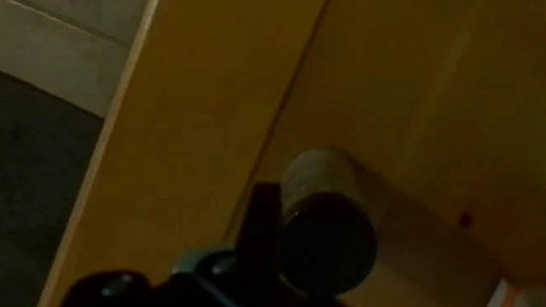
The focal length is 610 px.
depth of the spot at pixel 240,197:
37.2 centimeters
the spot at pixel 209,286 vs the spot at pixel 218,63 nearer:
The spot at pixel 209,286
closer to viewer the spot at pixel 45,34 vs the spot at pixel 425,33:
The spot at pixel 425,33
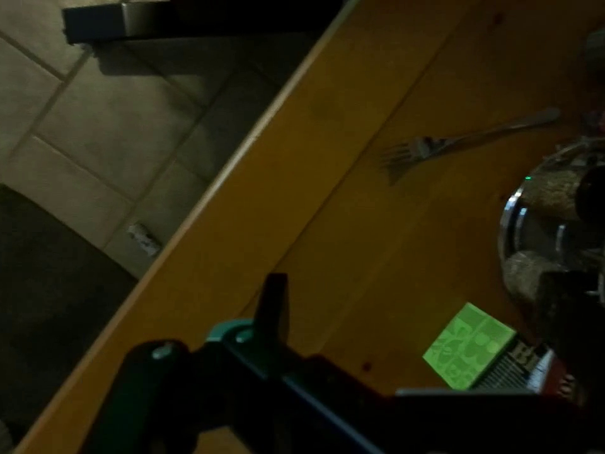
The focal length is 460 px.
depth of the spot at pixel 547,145:
42.0 centimeters
the spot at pixel 48,140 vs the spot at pixel 550,248 nearer:
The spot at pixel 550,248
closer to viewer the spot at pixel 210,311 vs the spot at pixel 253,41:
The spot at pixel 210,311
